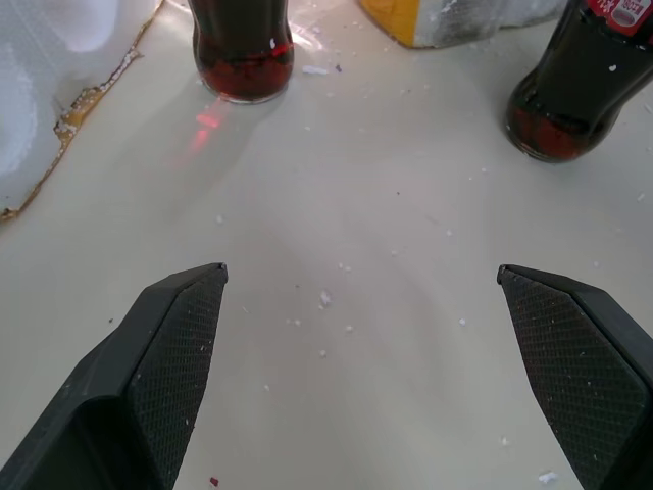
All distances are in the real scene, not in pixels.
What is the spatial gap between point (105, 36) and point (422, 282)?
21.8cm

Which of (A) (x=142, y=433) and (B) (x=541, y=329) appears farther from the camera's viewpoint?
(B) (x=541, y=329)

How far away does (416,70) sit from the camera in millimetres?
259

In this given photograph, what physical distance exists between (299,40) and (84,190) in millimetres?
164

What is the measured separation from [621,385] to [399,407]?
0.111 meters

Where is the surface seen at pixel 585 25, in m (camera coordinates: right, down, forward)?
(0.114, -0.098, 0.175)

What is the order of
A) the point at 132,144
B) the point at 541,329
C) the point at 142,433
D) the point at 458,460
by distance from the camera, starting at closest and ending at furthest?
the point at 142,433
the point at 541,329
the point at 458,460
the point at 132,144

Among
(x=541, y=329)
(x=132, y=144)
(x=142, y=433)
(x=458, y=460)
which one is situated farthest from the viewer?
(x=132, y=144)

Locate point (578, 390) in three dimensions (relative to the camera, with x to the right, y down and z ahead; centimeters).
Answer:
(4.5, 2.6, 7.2)

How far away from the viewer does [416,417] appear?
0.161 metres

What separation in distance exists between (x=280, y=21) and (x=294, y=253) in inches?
4.94

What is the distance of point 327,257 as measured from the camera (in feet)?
0.626

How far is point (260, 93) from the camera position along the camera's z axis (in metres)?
0.232

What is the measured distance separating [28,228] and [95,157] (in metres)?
0.048

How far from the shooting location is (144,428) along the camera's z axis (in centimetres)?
6.1

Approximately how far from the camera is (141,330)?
67 millimetres

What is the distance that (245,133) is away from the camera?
8.84 inches

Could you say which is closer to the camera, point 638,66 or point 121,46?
point 638,66

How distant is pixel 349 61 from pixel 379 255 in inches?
5.52

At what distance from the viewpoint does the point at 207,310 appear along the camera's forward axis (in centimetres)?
9.1

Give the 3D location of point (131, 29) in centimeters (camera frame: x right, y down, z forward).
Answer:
(-11.9, -13.3, 24.1)

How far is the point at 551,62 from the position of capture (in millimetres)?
200
